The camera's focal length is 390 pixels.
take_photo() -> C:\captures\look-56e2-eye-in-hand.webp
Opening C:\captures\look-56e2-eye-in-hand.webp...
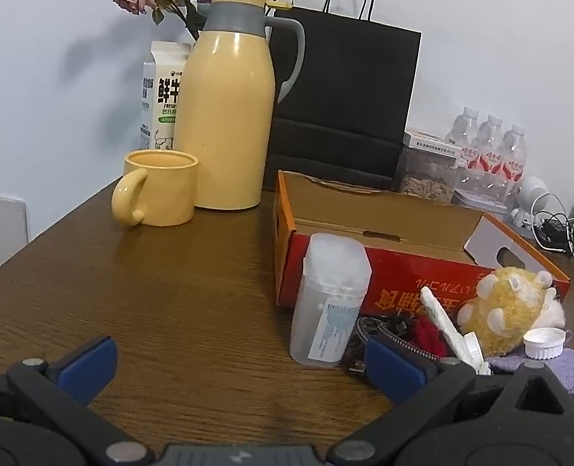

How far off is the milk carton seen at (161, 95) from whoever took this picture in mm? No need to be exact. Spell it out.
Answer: Five hundred sixty-one millimetres
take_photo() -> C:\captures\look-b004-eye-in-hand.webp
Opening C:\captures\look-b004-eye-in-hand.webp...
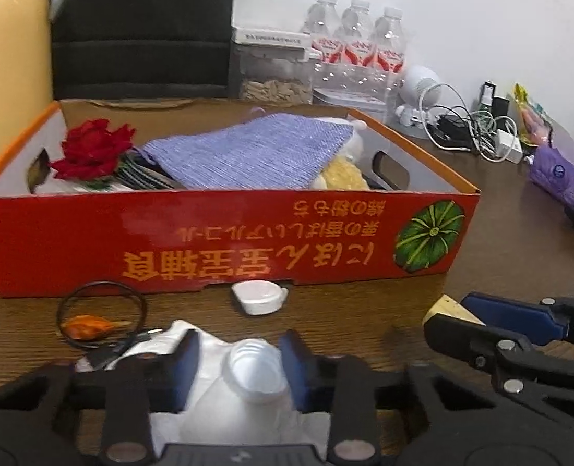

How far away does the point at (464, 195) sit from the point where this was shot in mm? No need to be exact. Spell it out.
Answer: Two hundred fifty-one millimetres
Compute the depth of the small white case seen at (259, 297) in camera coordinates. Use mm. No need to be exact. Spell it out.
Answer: Two hundred fifteen millimetres
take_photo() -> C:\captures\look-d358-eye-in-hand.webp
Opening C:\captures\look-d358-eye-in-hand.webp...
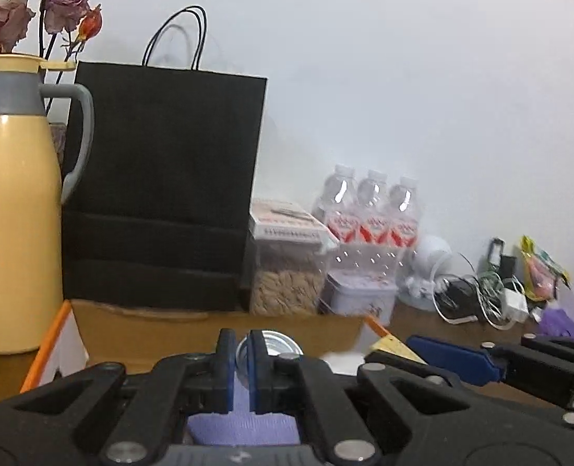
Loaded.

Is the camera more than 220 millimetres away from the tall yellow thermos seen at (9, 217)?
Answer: Yes
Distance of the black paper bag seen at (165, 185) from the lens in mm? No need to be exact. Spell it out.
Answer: Four hundred eighty-one millimetres
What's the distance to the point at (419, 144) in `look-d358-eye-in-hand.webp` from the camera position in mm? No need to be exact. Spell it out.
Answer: Six hundred eighty-three millimetres
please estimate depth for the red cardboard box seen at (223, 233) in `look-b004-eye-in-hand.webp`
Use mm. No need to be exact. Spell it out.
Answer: Two hundred ten millimetres
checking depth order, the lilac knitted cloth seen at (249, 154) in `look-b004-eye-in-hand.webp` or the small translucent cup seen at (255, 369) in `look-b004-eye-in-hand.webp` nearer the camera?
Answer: The small translucent cup
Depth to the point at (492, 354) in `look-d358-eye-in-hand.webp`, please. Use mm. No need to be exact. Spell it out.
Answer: One hundred ninety-two millimetres
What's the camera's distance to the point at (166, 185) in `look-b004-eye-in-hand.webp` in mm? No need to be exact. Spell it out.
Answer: Two hundred forty-three millimetres
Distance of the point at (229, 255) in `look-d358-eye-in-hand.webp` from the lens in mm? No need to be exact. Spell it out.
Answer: Five hundred fifteen millimetres
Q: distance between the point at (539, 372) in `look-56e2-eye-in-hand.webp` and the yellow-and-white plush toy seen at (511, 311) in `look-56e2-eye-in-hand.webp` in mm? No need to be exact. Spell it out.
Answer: Two hundred eleven millimetres
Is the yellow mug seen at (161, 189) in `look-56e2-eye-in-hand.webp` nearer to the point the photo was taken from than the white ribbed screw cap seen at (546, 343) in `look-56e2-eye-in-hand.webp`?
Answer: No
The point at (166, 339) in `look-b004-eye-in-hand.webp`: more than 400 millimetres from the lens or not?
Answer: No
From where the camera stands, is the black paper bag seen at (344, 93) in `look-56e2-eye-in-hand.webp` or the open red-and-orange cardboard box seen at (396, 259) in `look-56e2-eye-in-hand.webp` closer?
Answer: The open red-and-orange cardboard box
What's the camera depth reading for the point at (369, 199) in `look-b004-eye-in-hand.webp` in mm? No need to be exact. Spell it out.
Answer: Two hundred twenty-six millimetres
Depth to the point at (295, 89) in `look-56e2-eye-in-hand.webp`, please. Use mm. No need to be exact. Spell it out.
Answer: Six hundred thirty-two millimetres
